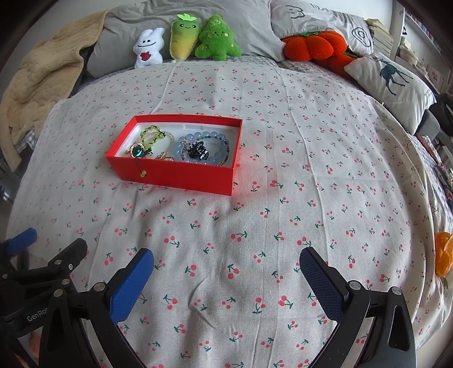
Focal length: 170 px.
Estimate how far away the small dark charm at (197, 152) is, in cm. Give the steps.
Physical size ≈ 2.3 cm
Opposite edges: (189, 157), (206, 148)
Size in the image = √((206 - 189)² + (157 - 148)²) = 19 px
Distance from the camera = focal length × physical size / size in the image = 170 × 2.3 / 19 = 20.6 cm
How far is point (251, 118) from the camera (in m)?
0.302
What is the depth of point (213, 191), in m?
0.225
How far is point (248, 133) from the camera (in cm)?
27.9
